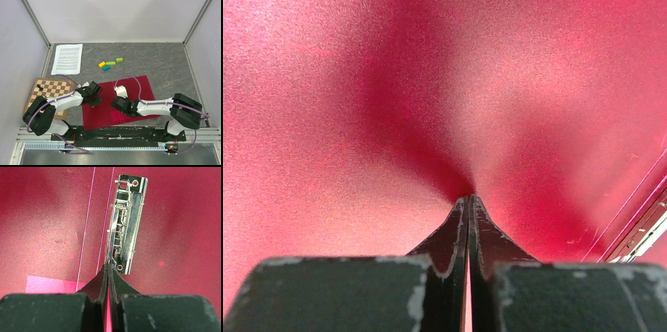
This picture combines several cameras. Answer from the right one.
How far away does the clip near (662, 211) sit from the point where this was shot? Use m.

0.195 m.

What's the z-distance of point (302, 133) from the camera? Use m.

0.114 m.

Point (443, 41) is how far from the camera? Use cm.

10.5 cm.

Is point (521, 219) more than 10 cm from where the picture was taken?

Yes.

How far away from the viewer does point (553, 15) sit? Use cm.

10.8 cm.

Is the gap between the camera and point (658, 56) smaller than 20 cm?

Yes.

